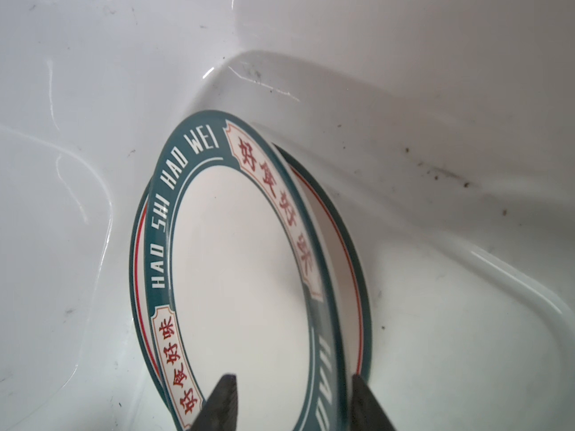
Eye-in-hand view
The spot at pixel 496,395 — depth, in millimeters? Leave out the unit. 113
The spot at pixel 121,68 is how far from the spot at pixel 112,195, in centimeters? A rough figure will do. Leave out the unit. 8
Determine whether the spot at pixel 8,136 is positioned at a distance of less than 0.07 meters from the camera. No
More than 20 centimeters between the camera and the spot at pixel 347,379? No
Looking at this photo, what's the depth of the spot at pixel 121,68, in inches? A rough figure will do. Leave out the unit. 6
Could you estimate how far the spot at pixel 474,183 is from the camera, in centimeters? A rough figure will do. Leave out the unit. 12
